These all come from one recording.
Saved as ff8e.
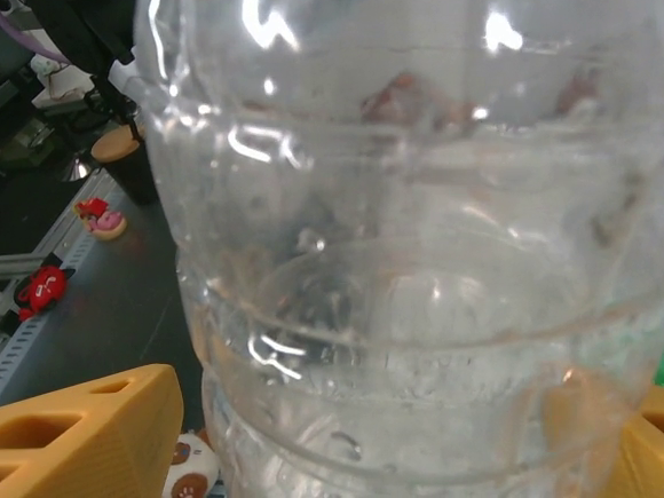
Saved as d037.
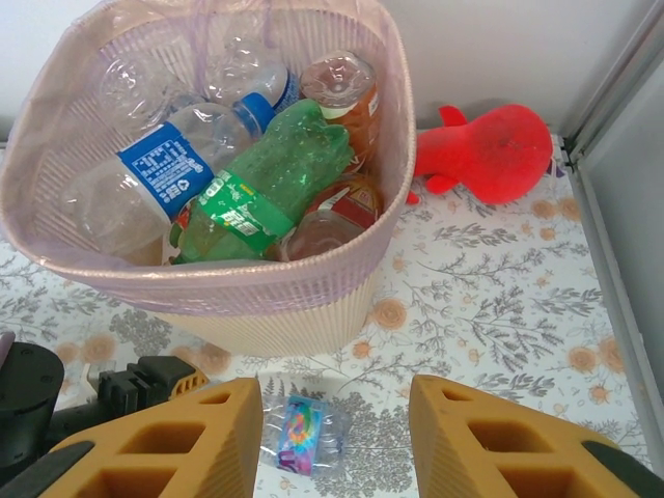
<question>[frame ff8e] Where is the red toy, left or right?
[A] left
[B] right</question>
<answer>[A] left</answer>
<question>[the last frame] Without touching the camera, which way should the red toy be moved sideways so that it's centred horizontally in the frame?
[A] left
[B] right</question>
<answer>[A] left</answer>
